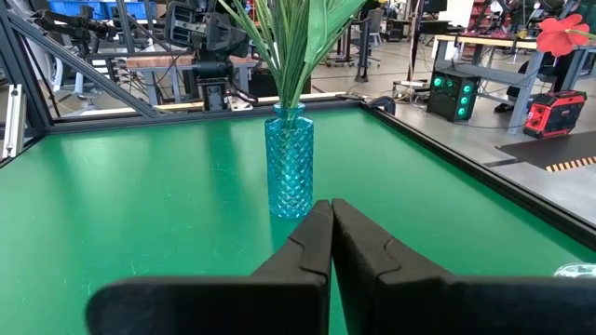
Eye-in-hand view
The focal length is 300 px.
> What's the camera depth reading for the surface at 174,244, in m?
0.320 m
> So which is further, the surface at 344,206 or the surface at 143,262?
The surface at 143,262
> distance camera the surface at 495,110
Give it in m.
3.424 m
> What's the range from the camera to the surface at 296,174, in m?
0.344 m
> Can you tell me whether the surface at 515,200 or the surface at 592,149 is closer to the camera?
The surface at 515,200
